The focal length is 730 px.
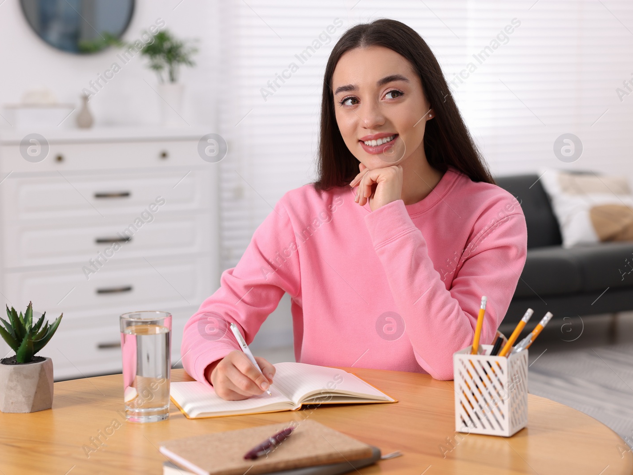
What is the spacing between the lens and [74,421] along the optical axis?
1081 millimetres

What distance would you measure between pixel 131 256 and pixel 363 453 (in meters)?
2.74

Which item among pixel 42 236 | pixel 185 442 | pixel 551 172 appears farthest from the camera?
pixel 551 172

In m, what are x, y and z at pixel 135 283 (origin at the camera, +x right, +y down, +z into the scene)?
(-0.86, 0.22, 3.47)

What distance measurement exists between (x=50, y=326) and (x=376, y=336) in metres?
0.65

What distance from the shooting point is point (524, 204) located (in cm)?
454

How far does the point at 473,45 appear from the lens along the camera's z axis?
4.65m

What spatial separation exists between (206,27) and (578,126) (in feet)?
8.66

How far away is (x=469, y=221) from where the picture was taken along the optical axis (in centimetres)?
156

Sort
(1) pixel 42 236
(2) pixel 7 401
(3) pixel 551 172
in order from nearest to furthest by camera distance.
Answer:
(2) pixel 7 401, (1) pixel 42 236, (3) pixel 551 172

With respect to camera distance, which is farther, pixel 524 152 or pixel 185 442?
pixel 524 152

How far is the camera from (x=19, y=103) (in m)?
3.51

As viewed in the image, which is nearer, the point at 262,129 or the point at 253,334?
the point at 253,334

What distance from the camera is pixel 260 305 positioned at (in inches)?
61.0

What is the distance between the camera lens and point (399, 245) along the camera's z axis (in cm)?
133

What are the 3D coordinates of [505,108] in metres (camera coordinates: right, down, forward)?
(1.23, -0.84, 4.82)

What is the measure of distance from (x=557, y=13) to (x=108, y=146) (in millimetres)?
3176

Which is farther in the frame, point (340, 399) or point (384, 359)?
point (384, 359)

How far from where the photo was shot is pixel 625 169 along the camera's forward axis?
5225 millimetres

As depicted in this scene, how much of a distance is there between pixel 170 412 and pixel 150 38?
309 centimetres

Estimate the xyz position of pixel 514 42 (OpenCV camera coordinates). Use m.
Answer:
(1.29, -1.28, 4.83)

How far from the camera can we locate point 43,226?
10.7 ft

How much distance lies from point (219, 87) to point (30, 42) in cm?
102
